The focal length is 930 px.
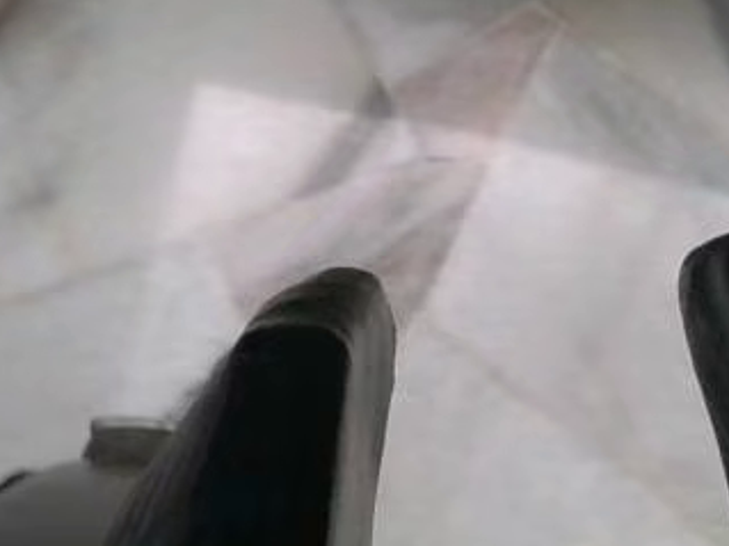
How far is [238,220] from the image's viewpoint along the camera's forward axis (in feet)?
2.095

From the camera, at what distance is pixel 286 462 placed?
62mm

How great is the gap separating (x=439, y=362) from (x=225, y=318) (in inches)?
6.02

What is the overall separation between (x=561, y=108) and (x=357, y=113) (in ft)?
0.481

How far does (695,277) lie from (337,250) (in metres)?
0.549

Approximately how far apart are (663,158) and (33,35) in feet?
1.479

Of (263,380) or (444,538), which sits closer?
(263,380)

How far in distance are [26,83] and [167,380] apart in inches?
8.77

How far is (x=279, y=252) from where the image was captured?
2.110 feet

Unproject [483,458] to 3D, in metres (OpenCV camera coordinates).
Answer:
(0.084, 0.130, 0.654)

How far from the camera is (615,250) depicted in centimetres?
66.1

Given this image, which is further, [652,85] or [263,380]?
[652,85]

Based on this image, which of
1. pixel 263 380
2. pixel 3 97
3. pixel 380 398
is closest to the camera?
pixel 263 380

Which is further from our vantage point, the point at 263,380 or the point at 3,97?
the point at 3,97

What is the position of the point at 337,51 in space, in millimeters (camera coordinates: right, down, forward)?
(-20, -157, 643)

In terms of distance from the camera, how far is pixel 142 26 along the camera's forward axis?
63.0 cm

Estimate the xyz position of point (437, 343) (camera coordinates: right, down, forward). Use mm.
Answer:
(51, 49, 652)

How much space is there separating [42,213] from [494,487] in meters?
0.366

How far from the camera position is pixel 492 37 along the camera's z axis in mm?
650

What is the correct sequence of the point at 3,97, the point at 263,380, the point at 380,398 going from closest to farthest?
1. the point at 263,380
2. the point at 380,398
3. the point at 3,97

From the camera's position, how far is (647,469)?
2.173ft

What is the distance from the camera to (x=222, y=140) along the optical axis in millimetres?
636

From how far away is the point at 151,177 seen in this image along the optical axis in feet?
2.071
